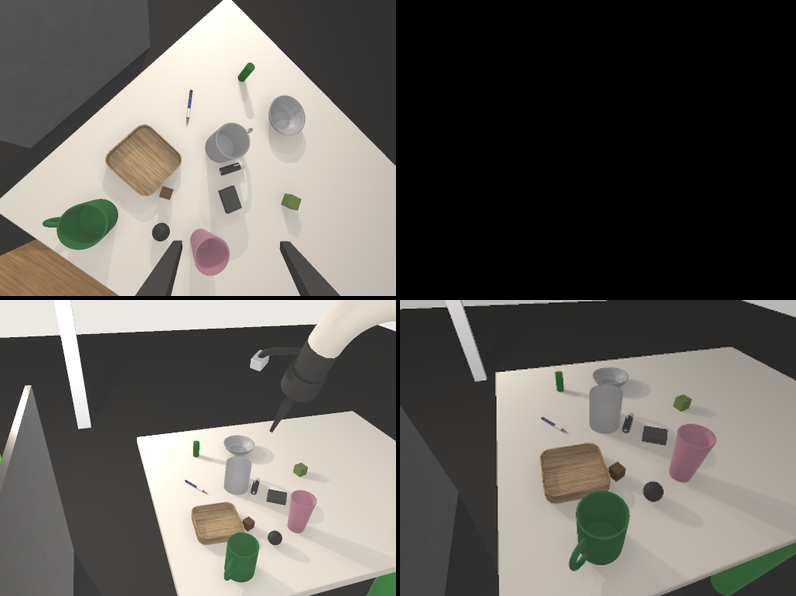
(1) In this picture, how far from the camera is the ball at (160, 232)?
Solution: approx. 16.6 inches
(2) I'd like the distance from the camera to the cup at (209, 252).
Solution: approx. 17.2 inches
(3) For the mug at (228, 143) and the cube at (166, 193), which is farther from the camera?
Solution: the mug
(4) How far from the camera would you say the battery at (232, 168) is?
Solution: approx. 19.6 inches
(5) I'd like to know the distance between the cup at (209, 252) and the cube at (166, 193).
Solution: approx. 6.7 inches
(6) Check whether the spot at pixel (383, 199) lies at a greater depth than the tray at (143, 160). (yes/no)
Solution: yes
(7) Quick one: the block at (230, 199) nearer the lens than the spot at pixel (1, 101)? (yes/no)
Solution: yes
